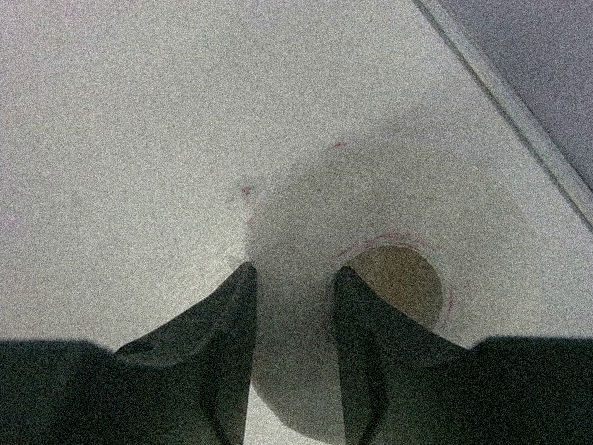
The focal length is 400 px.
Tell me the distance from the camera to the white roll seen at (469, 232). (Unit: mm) 134 millimeters
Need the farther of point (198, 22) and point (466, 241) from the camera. Point (198, 22)
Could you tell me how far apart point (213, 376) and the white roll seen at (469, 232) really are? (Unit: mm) 98 millimeters
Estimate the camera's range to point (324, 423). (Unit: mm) 134 millimeters
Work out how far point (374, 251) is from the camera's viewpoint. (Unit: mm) 136 millimeters
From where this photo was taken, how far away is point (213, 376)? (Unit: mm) 74 millimeters
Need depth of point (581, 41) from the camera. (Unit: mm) 226 millimeters
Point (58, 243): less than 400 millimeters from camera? Yes
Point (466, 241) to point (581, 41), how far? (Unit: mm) 180 millimeters
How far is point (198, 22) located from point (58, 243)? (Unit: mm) 174 millimeters
